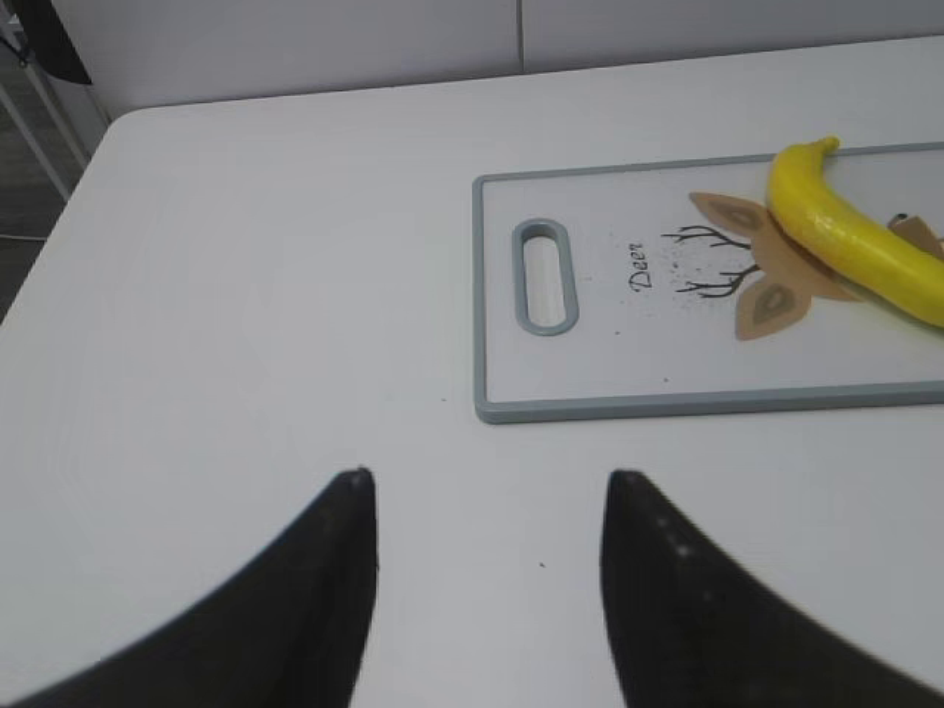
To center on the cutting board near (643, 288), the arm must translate right.
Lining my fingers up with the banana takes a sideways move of 22 cm right.
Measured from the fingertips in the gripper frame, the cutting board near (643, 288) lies 10 cm right, 7 cm down and 35 cm forward.
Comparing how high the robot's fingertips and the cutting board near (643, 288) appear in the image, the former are lower.
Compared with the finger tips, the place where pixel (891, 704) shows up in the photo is lower.
